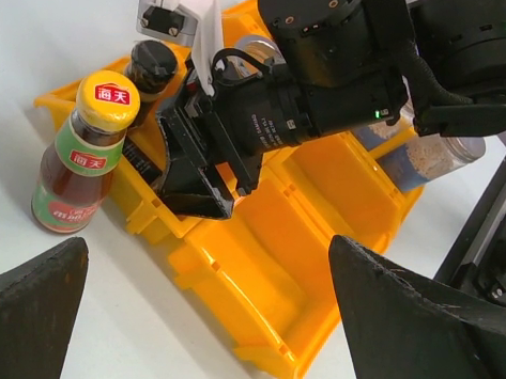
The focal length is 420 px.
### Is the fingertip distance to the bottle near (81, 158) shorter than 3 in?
no

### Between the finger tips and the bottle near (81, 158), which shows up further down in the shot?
the finger tips

